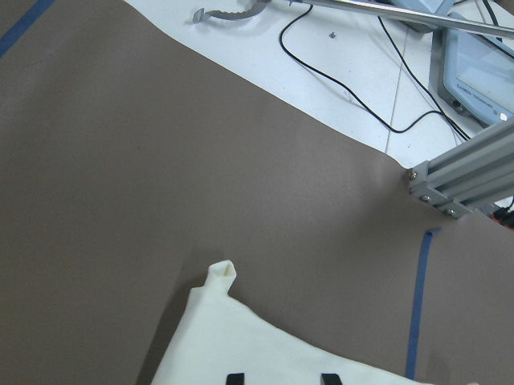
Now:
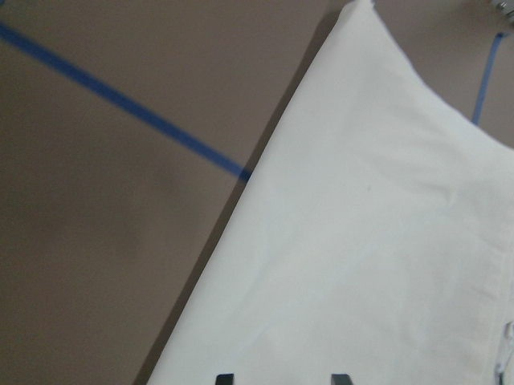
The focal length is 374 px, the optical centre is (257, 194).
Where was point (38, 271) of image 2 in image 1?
out of view
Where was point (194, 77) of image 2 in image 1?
out of view
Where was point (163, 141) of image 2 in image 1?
out of view
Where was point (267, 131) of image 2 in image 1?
out of view
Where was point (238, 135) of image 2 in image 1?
out of view
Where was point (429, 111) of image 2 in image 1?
out of view
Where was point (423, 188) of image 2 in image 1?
out of view
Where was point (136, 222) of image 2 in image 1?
out of view
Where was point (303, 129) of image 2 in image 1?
out of view
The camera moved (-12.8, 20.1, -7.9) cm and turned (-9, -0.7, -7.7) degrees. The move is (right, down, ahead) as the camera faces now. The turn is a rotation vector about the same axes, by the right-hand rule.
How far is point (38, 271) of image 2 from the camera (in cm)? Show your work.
Match in image 1: out of view, so can't triangulate
Estimated depth ≈ 21.8 cm
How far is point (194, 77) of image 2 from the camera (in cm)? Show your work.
Match in image 1: out of view, so can't triangulate
Estimated depth ≈ 27.9 cm
